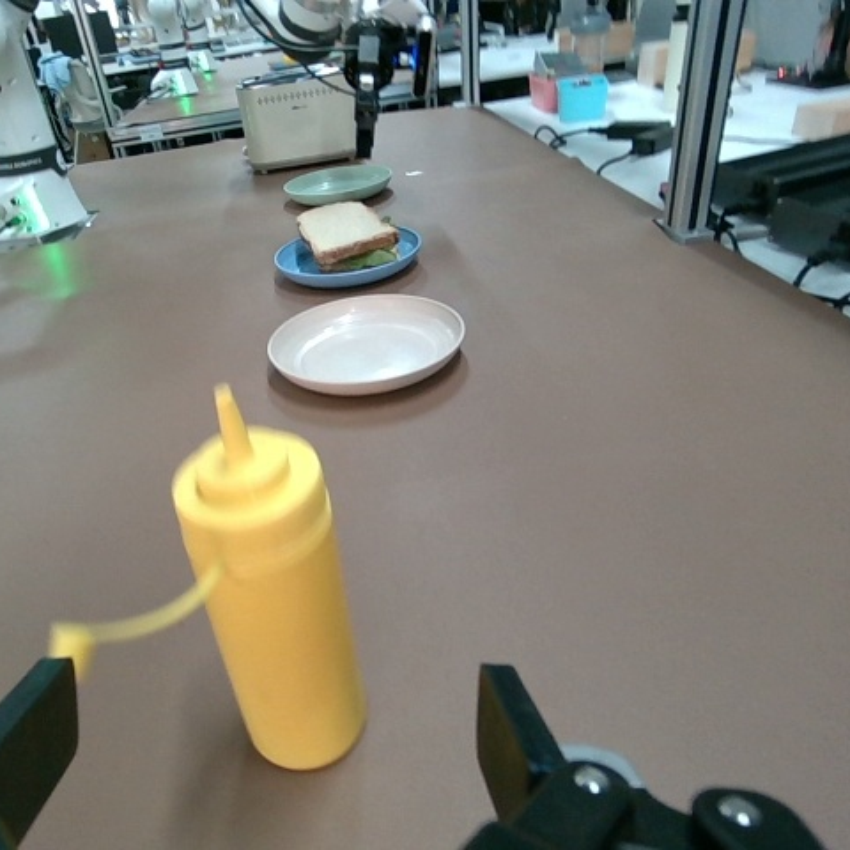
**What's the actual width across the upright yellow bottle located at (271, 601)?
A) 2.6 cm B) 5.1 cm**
B

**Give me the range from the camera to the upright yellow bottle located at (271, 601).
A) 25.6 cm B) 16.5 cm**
A

